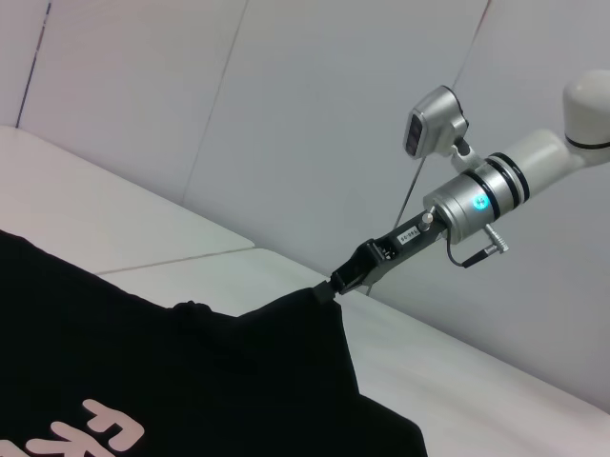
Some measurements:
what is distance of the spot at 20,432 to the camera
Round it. Approx. 33 cm
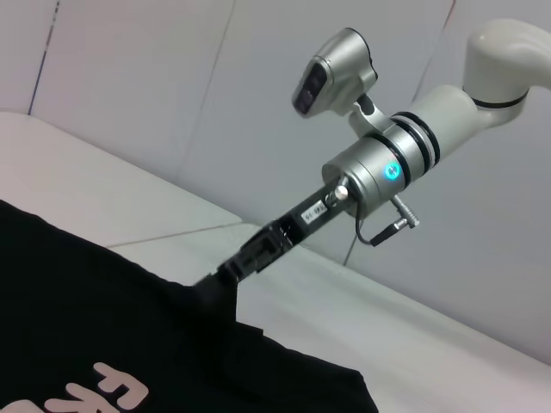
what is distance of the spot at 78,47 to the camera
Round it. Approx. 101 cm
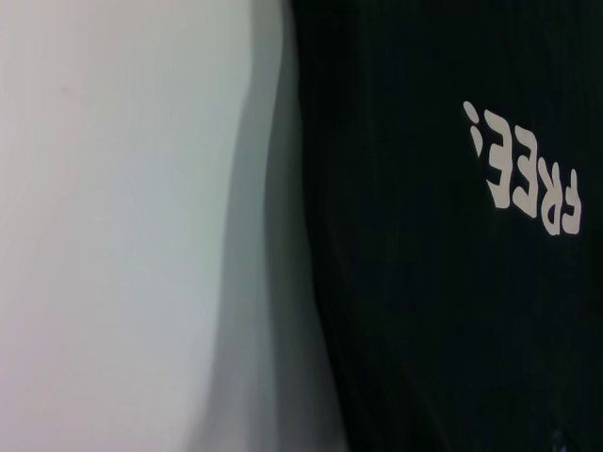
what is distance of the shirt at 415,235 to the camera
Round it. Approx. 24 cm
